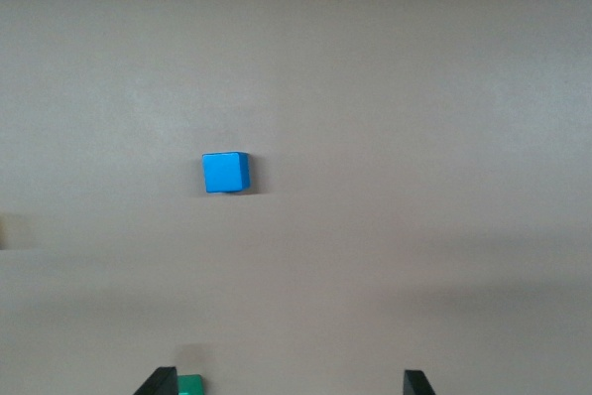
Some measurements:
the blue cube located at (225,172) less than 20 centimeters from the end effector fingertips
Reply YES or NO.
NO.

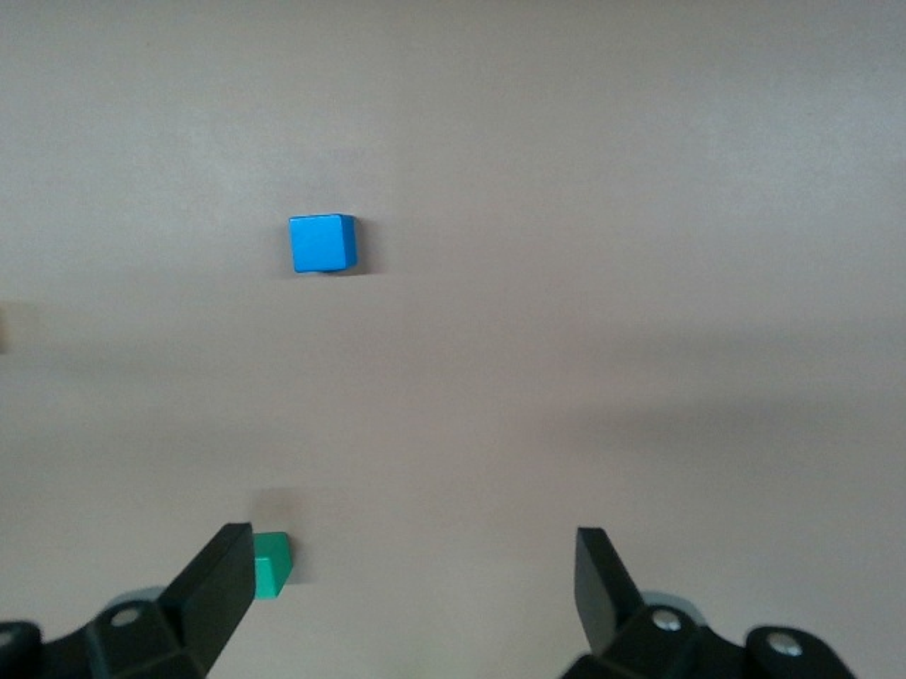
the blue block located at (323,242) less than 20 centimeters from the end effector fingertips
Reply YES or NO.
NO.

